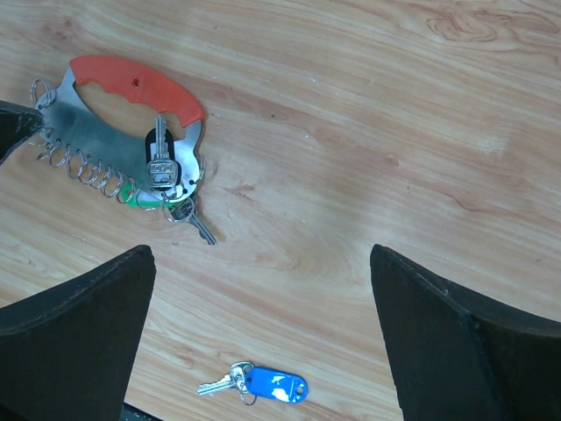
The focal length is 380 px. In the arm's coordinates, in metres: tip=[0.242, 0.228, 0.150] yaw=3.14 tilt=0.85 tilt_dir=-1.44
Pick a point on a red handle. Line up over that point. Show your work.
Red handle: at (125, 78)
Where the gripper would land: (284, 225)
Gap right in the picture ≈ -0.122 m
Gap up in the picture ≈ 0.115 m
Picture right, in the arm's axes = (cos(yaw), sin(yaw)) = (cos(3.14), sin(3.14)) = (-1.000, 0.002)
Picture up, in the arm's axes = (-sin(yaw), cos(yaw)) = (-0.002, -1.000)
Move = gap right × picture right + gap up × picture up = -0.122 × (-1.000, 0.002) + 0.115 × (-0.002, -1.000) = (0.122, -0.115) m
Target = tip + move = (0.242, 0.228) + (0.122, -0.115) = (0.364, 0.113) m
Length of the move = √(0.122² + (-0.115)²) = 0.168 m
Lined up before moving (within 0.02 m)? 0.168 ≥ 0.02, so no
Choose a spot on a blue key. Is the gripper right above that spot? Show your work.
Blue key: at (275, 385)
Where the gripper would land: (284, 225)
Gap right in the picture ≈ -0.008 m
Gap up in the picture ≈ -0.123 m
Picture right, in the arm's axes = (cos(yaw), sin(yaw)) = (cos(3.14), sin(3.14)) = (-1.000, 0.002)
Picture up, in the arm's axes = (-sin(yaw), cos(yaw)) = (-0.002, -1.000)
Move = gap right × picture right + gap up × picture up = -0.008 × (-1.000, 0.002) + (-0.123) × (-0.002, -1.000) = (0.008, 0.123) m
Target = tip + move = (0.242, 0.228) + (0.008, 0.123) = (0.250, 0.351) m
Length of the move = √(0.008² + 0.123²) = 0.123 m
Lined up (within 0.02 m)? 0.123 ≥ 0.02, so no
